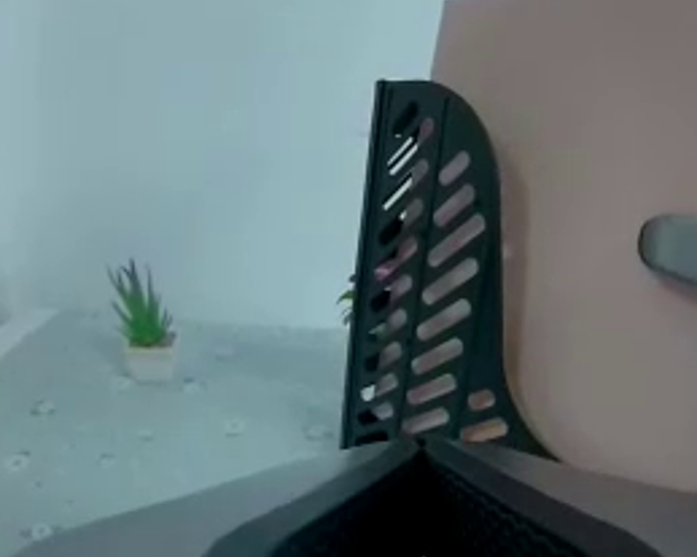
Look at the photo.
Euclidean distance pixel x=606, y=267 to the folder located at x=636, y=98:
80 mm
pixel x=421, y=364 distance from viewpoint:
249 mm
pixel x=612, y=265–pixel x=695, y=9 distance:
124 mm
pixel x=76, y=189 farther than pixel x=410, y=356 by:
301 mm
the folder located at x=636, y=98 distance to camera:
142 mm
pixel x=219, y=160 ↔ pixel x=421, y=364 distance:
442 mm
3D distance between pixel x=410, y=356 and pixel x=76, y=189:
564 mm
